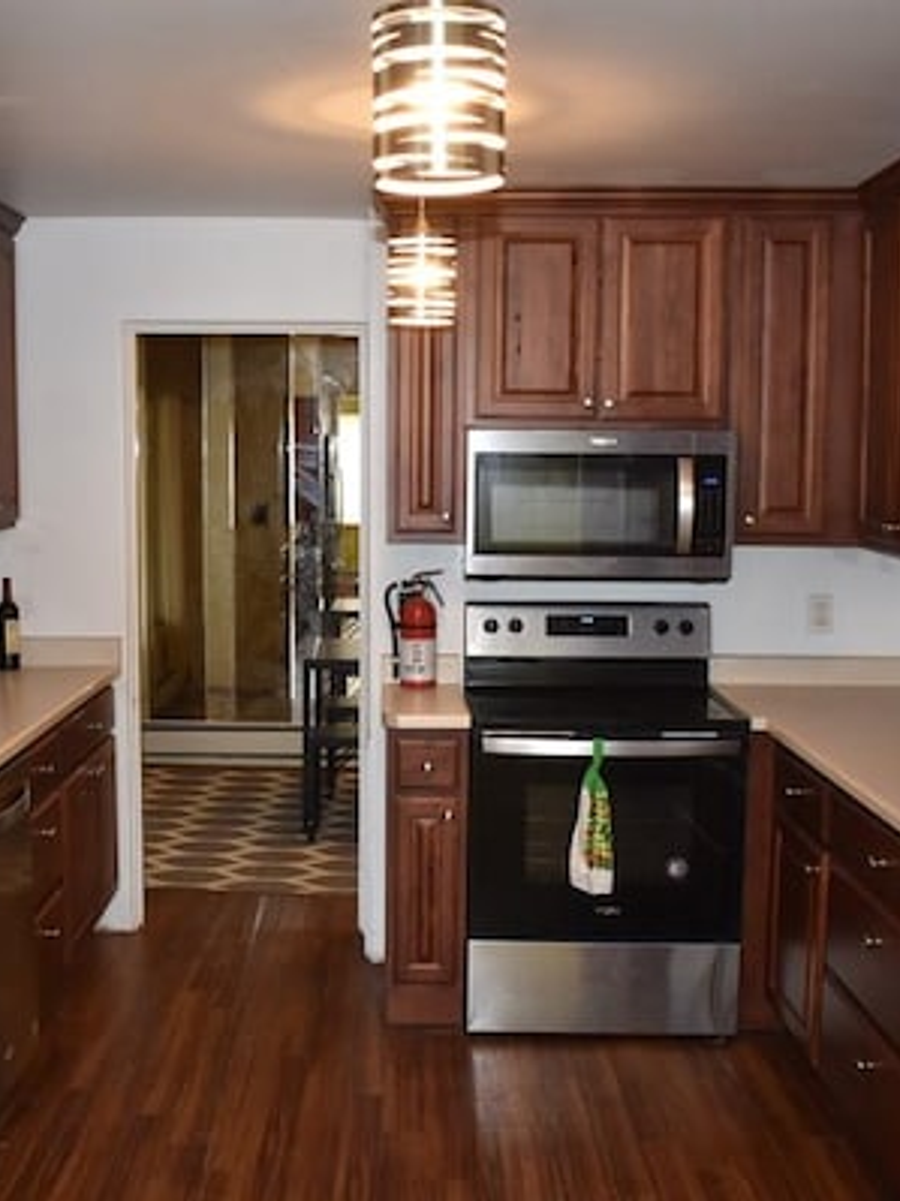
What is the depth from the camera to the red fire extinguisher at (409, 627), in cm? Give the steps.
Edge pixels: (411, 574), (417, 686)
Physical size across the line of sight ≈ 33.1 cm
Apparent size = sqrt((417 - 411)^2 + (686 - 574)^2) = 112 px
Focal length ≈ 1540 px
Depth = focal length * physical size / apparent size = 1540 * 33.1 / 112 = 455.1 cm
